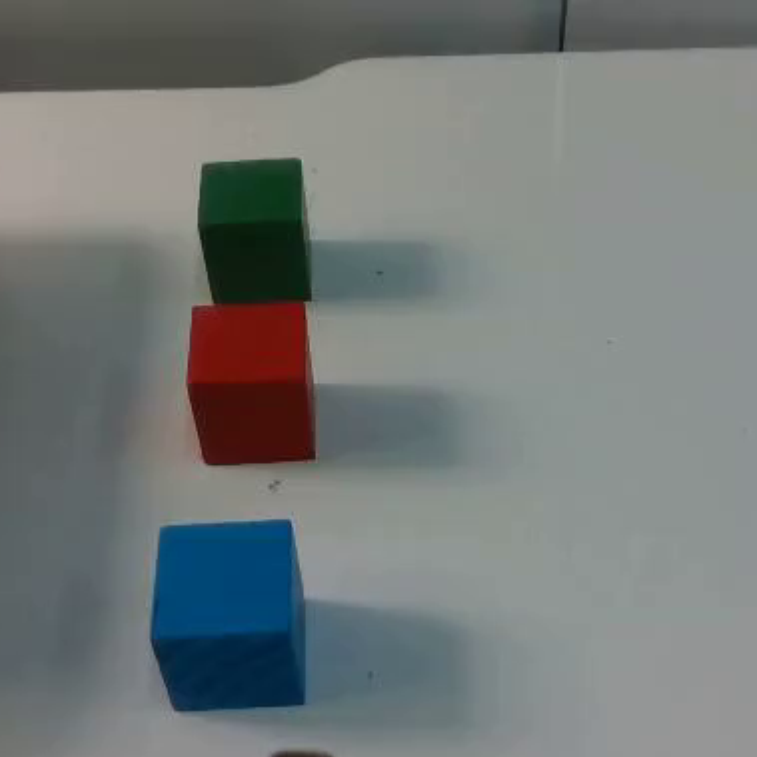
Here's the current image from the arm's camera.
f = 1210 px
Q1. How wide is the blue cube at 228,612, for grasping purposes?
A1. Just about 2.0 inches.

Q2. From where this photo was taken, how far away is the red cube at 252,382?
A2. Somewhere near 19.4 inches.

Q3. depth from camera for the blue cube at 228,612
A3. Depth: 16.4 inches.

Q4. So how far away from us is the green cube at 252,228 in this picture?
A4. I'd estimate 22.3 inches.

